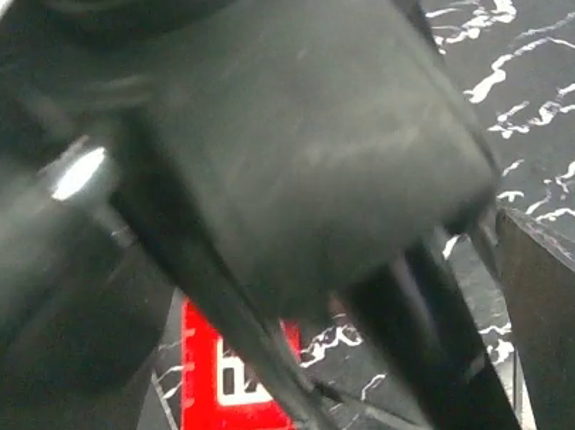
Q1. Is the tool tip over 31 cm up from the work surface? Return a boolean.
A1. False.

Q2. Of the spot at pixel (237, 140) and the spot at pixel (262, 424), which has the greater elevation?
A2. The spot at pixel (237, 140).

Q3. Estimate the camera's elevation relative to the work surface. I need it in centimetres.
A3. About 35.5 cm.

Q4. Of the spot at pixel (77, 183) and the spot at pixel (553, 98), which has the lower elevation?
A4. The spot at pixel (553, 98).

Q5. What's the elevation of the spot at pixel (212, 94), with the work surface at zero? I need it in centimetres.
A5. About 32.4 cm.

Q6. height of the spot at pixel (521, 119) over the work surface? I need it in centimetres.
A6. About 0.0 cm.

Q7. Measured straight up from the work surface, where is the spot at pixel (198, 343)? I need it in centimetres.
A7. About 2.2 cm.

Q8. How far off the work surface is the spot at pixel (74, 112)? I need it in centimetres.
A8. About 32.5 cm.

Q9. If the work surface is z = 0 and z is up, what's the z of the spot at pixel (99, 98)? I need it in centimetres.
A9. About 32.6 cm.

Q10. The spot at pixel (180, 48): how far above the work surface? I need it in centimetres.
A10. About 32.6 cm.

